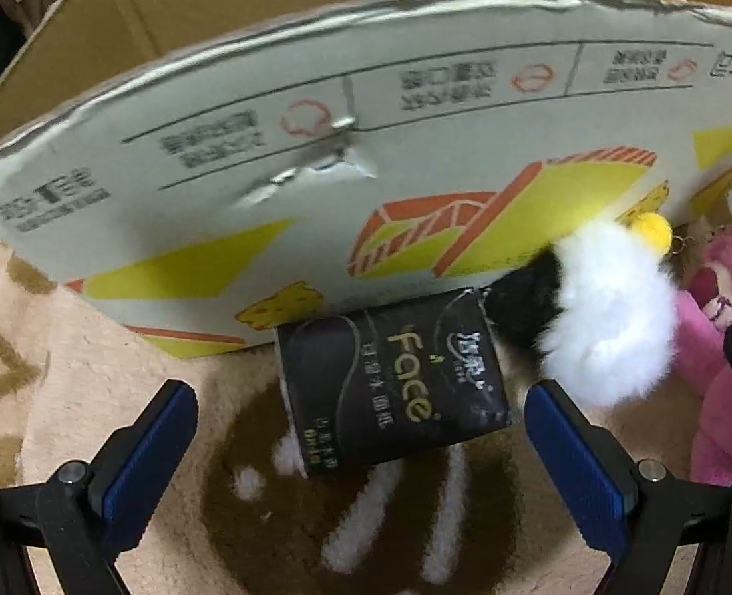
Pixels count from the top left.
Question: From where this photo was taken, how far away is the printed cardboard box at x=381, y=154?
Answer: around 6.9 cm

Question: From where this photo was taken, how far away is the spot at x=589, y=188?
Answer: around 9.5 cm

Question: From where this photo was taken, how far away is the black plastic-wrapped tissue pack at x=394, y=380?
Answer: around 11.4 cm

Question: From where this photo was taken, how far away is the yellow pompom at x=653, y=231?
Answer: around 10.7 cm

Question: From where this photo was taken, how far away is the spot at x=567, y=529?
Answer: around 11.1 cm

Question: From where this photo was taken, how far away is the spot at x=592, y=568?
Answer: around 10.3 cm

